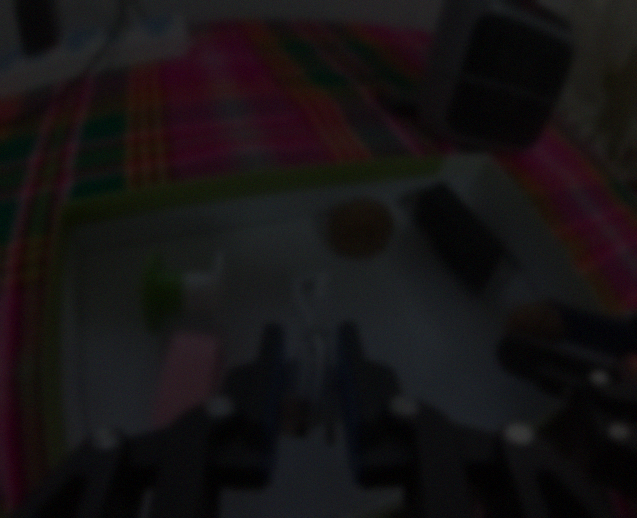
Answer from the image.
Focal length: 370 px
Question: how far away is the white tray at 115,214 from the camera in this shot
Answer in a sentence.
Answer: The camera's distance to the white tray at 115,214 comes out to 150 millimetres.

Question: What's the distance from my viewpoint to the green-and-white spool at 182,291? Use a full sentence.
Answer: From where the picture was taken, the green-and-white spool at 182,291 is about 132 millimetres away.

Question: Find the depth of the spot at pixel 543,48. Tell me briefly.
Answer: The depth of the spot at pixel 543,48 is 194 millimetres.

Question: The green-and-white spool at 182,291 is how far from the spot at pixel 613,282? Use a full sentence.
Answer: The distance from the spot at pixel 613,282 to the green-and-white spool at 182,291 is 284 millimetres.

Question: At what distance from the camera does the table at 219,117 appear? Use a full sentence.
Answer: Along the camera's viewing axis, the table at 219,117 is 245 millimetres out.

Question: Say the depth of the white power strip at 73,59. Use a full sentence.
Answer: The white power strip at 73,59 has a depth from the camera of 247 millimetres.

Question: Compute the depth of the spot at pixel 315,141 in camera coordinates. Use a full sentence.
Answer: The spot at pixel 315,141 is at a depth of 243 millimetres.

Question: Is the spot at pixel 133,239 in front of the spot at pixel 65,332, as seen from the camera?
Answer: No

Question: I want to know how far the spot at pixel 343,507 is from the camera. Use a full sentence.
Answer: In camera coordinates, the spot at pixel 343,507 has a depth of 117 millimetres.

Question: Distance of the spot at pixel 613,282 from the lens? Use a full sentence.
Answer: Looking through the camera, the spot at pixel 613,282 is about 216 millimetres away.

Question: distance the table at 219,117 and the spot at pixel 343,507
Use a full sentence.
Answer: The spot at pixel 343,507 lies at a distance from the table at 219,117 of about 244 millimetres.

